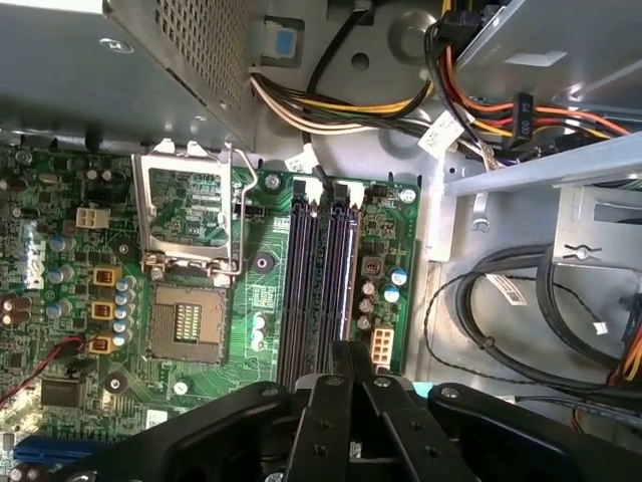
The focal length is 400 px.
**Question:** Tell me if the white latch at (356,194) is nearer to the camera than 8 cm. Return a boolean.
**Answer:** false

**Question:** Tell me if the ram at (350,272) is nearer to the camera than 10 cm. Return a boolean.
**Answer:** false

**Question:** Tell me if the socket at (186,321) is nearer to the camera than 11 cm. Return a boolean.
**Answer:** false

**Question:** Tell me if the surface at (20,205) is nearer to the camera than 30 cm. Return a boolean.
**Answer:** true

